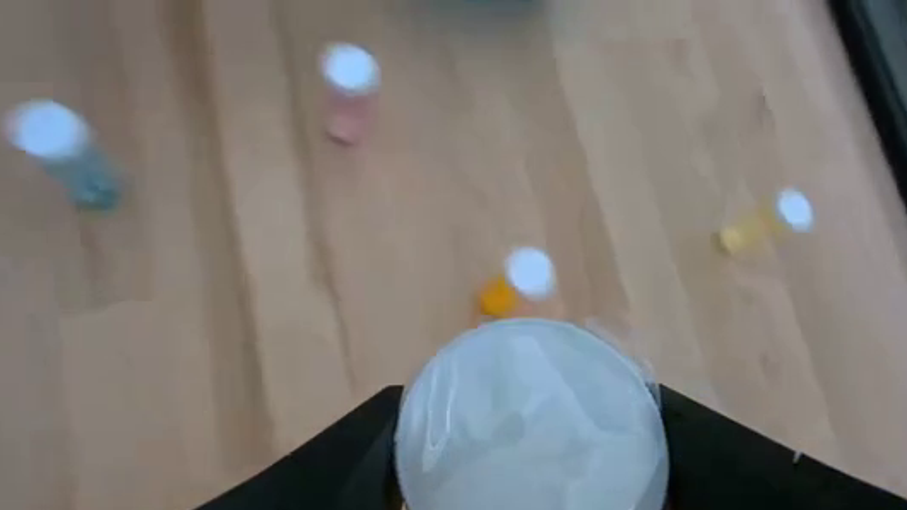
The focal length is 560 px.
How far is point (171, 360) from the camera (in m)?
0.29
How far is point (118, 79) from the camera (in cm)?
31.0
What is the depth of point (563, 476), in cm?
8.9
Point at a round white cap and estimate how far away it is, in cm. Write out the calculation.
Location: (47, 130)
Edges: (34, 156), (59, 105)
Span in pixels = sqrt((59 - 34)^2 + (156 - 105)^2) = 57 px
Physical span ≈ 2.5 cm
Distance = focal length * physical span / span in pixels = 560 * 2.5 / 57 = 24.6 cm
